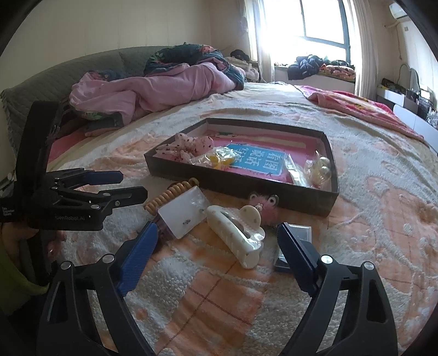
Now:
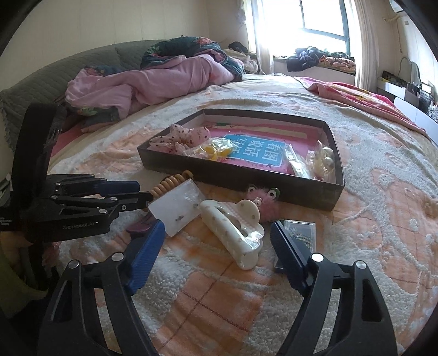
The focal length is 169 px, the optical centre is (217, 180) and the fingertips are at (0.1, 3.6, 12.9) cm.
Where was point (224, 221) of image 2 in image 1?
[229, 224]
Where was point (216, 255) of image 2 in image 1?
[221, 256]
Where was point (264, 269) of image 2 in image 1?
[264, 268]
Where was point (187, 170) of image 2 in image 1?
[193, 178]
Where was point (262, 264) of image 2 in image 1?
[263, 263]
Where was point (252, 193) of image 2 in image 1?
[254, 199]
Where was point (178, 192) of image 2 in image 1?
[185, 198]
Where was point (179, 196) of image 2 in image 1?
[186, 202]
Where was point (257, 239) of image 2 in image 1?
[259, 241]
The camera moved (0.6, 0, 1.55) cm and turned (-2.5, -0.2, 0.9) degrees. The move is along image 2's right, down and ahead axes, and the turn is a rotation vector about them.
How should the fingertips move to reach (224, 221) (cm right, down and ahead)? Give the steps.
Same point in image 1: (229, 224)
Lens distortion: small
With the camera's turn undone = (229, 224) rotated by (2.5, 0.2, -0.9) degrees = (230, 216)
Disparity in x = 230 − 224 = 6 px, too small to triangulate
Estimated depth ≈ 13.7 cm
Right of the camera = (x − centre x) × depth ÷ focal length = (224 − 217) × 13.7 ÷ 169 = 0.6 cm
Down from the camera = (y − centre y) × depth ÷ focal length = (221 − 180) × 13.7 ÷ 169 = 3.3 cm
From the fingertips = (right, down, depth) − fingertips = (0.6, 3.3, 13.7) − (0.1, 3.6, 12.9) = (0.5, -0.3, 0.8) cm
Between the fingers? maybe
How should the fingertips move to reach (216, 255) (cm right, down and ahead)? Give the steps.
Same point in image 1: (221, 256)
Lens distortion: small
With the camera's turn undone = (221, 256) rotated by (2.5, 0.2, -0.9) degrees = (223, 247)
Disparity in y = 247 − 255 = -8 px, too small to triangulate
Estimated depth ≈ 13.8 cm
Right of the camera ≈ 0.0 cm
Down from the camera ≈ 6.6 cm
From the fingertips = (right, down, depth) − fingertips = (0.0, 6.6, 13.8) − (0.1, 3.6, 12.9) = (-0.1, 3.0, 0.9) cm
Between the fingers? no
